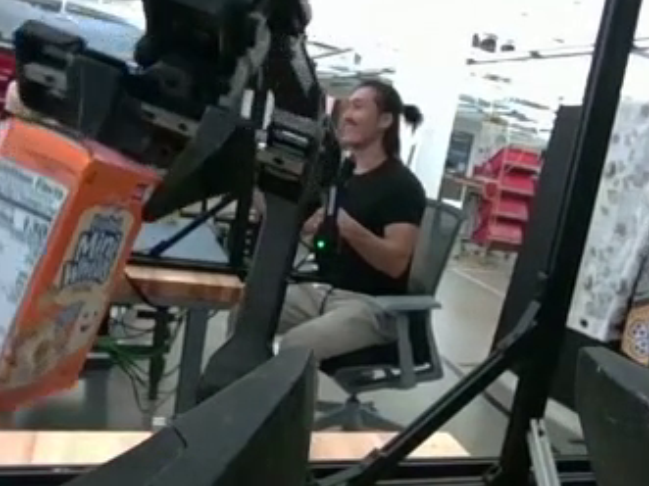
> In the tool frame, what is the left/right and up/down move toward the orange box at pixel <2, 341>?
left by 17.5 cm and down by 6.4 cm
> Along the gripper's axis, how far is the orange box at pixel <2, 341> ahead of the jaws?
about 14.0 cm
